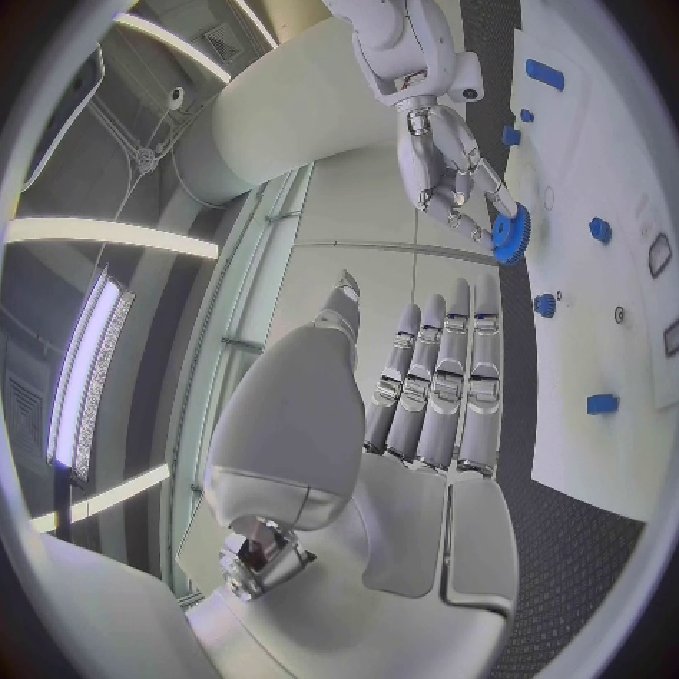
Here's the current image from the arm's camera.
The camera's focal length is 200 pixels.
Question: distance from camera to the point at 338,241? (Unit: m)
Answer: 1.41

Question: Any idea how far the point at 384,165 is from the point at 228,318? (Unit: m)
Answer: 1.84

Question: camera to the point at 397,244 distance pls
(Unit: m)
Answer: 1.24

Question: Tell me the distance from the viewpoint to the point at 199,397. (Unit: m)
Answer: 1.53

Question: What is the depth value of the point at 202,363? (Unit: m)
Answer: 1.54

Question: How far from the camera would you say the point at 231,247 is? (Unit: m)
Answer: 1.64

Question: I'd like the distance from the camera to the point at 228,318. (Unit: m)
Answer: 1.73

